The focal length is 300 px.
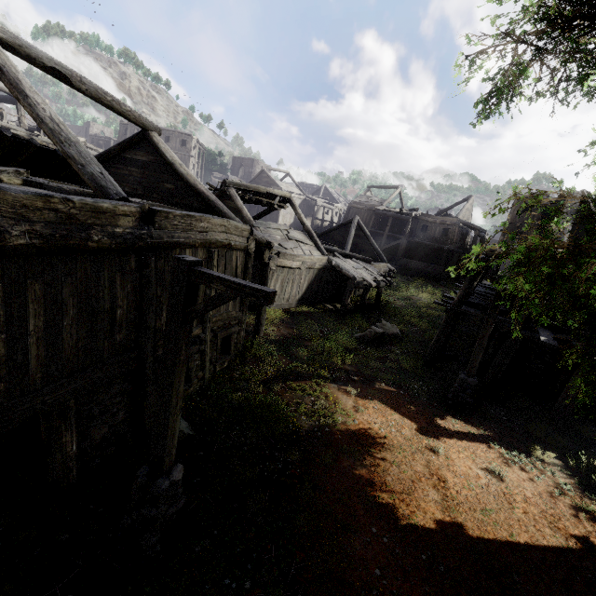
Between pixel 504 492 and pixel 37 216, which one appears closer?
pixel 37 216

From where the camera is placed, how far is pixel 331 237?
29.7 metres

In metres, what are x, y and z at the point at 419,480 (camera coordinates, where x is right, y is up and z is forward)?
(3.05, -4.57, 7.48)

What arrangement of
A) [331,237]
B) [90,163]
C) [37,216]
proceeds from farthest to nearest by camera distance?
[331,237]
[90,163]
[37,216]

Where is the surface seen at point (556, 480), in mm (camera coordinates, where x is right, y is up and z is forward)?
(7188, -5090, 8289)

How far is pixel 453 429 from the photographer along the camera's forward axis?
9758 millimetres

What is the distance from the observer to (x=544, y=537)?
6582mm

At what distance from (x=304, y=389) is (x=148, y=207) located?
23.8ft

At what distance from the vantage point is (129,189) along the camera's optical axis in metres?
11.1

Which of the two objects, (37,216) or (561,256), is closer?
(561,256)

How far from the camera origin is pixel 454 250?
104ft

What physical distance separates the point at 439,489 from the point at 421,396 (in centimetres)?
424

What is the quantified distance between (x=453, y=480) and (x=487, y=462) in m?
1.72

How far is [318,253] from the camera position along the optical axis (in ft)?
61.7

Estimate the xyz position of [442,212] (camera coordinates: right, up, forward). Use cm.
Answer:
(1796, 1057, 3697)

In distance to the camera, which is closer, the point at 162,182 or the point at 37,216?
the point at 37,216

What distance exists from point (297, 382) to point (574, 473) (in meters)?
8.50

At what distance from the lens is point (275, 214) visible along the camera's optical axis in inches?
1711

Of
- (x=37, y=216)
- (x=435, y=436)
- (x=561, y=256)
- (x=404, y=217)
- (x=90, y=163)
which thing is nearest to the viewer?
(x=561, y=256)

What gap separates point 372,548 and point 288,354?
23.7ft

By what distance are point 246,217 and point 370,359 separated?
395 inches

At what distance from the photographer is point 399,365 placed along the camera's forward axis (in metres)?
13.5

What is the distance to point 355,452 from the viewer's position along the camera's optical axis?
780 centimetres
